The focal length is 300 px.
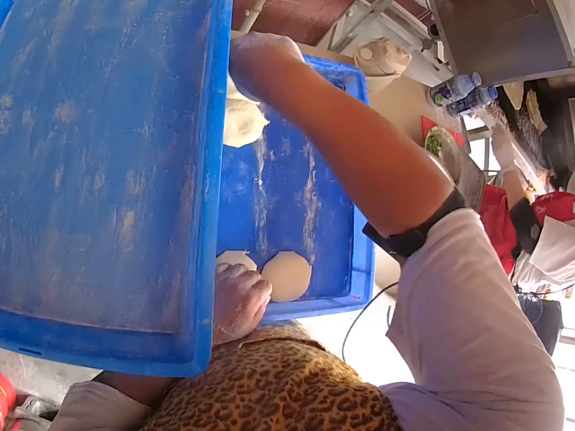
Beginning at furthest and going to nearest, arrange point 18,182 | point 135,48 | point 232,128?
point 232,128 > point 135,48 > point 18,182

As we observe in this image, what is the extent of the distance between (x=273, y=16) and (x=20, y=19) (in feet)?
4.079

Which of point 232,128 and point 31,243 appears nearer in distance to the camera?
point 31,243

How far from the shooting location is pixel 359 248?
1.859 feet

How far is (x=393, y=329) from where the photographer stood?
0.307m

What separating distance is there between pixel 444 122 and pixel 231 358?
971 mm

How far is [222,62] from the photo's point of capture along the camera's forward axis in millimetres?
220

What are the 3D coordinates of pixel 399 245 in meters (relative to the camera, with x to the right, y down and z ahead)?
(0.115, 0.031, 0.288)

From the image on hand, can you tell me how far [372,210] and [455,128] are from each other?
87.6 cm

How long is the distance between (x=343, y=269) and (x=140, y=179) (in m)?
0.432

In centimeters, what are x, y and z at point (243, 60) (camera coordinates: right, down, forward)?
(-4.6, -17.9, 31.0)

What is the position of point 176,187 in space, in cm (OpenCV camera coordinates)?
(-10.3, -2.6, 26.5)

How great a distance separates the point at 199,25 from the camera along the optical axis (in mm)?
282

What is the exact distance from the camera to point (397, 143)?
268 mm

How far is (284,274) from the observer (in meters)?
0.523

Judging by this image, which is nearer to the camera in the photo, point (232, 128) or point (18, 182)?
point (18, 182)

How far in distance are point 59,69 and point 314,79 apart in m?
0.275

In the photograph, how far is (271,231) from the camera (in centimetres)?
52.7

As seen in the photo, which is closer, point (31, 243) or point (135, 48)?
point (31, 243)

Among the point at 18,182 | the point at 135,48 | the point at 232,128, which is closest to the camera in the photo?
the point at 18,182

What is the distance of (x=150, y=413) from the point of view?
27.2 centimetres

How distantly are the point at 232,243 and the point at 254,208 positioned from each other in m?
0.072

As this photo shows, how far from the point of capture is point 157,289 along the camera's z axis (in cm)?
25.7
